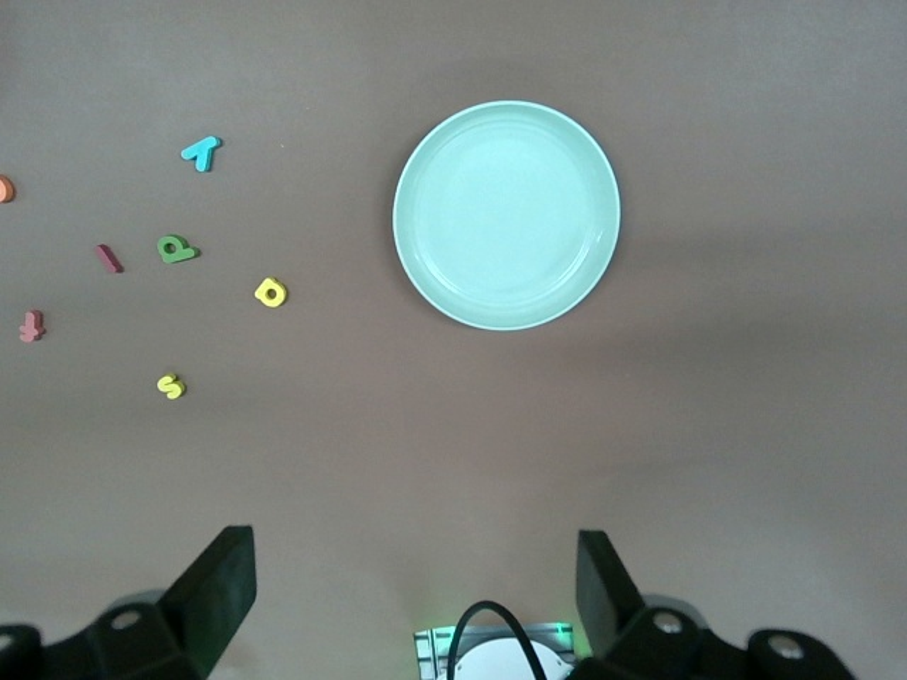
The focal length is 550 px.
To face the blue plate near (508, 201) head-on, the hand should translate 6.0 cm to the right and 14.7 cm up.
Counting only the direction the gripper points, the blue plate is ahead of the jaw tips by 34.7 cm.
